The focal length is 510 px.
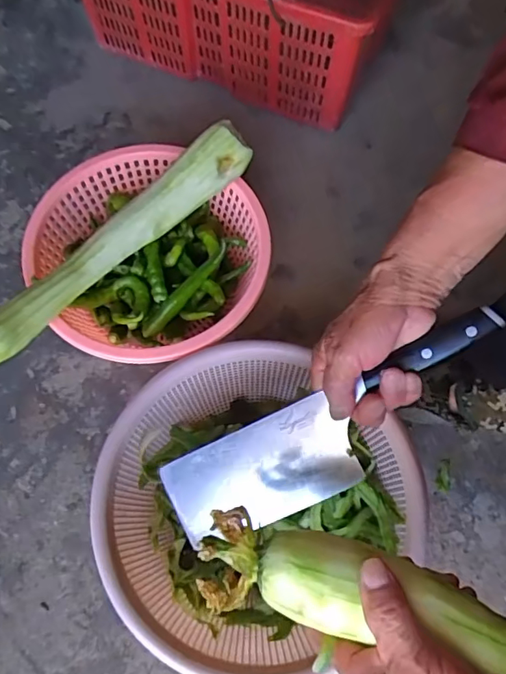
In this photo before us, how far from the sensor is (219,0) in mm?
568

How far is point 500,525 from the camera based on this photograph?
1.677 feet

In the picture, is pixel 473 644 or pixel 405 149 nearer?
pixel 473 644

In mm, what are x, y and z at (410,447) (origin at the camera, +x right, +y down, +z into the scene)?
(134, 95, 436)

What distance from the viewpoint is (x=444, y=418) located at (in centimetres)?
50.6

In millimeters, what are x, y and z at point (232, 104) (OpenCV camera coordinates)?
(-28, -316, 697)

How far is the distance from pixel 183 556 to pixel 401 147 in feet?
1.843

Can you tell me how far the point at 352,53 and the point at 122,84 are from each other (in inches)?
14.13

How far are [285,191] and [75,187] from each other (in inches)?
9.92

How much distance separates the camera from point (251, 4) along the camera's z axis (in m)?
0.550

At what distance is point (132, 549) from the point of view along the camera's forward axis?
1.561ft

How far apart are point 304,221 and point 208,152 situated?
172mm

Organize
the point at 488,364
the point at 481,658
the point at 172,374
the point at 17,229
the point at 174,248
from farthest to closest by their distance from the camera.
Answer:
1. the point at 17,229
2. the point at 174,248
3. the point at 172,374
4. the point at 488,364
5. the point at 481,658

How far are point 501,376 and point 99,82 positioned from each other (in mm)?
665

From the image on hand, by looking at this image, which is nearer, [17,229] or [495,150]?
[495,150]

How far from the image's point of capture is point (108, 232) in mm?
481

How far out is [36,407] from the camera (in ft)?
1.777

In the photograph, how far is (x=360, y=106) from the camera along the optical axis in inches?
27.37

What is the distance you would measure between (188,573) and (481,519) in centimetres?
29.4

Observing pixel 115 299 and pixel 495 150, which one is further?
pixel 115 299

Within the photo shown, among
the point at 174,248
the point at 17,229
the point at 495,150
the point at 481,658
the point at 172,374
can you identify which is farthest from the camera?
the point at 17,229

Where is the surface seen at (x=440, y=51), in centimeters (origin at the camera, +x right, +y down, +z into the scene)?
(26.3, -40.1, 72.7)

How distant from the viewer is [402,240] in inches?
14.29
